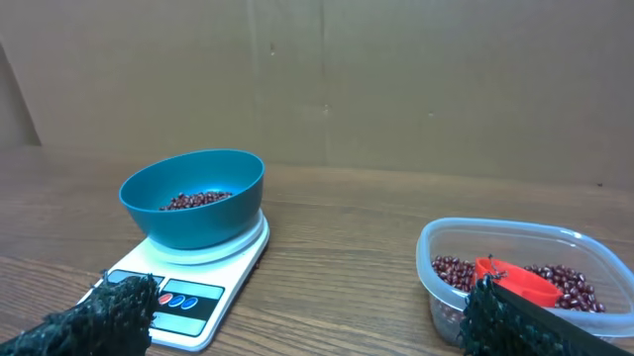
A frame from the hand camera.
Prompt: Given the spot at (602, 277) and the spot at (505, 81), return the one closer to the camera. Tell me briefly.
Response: Going with the spot at (602, 277).

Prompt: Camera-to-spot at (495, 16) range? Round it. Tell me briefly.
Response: 48 cm from the camera.

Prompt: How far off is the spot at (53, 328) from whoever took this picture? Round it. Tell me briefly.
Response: Its depth is about 6 cm.

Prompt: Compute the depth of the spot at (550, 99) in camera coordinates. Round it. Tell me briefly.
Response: Roughly 50 cm.

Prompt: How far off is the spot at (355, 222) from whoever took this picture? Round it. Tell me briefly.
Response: The spot at (355, 222) sits about 47 cm away.

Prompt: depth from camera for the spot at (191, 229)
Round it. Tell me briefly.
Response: Around 33 cm.

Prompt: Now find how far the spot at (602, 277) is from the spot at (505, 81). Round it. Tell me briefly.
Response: About 35 cm apart.

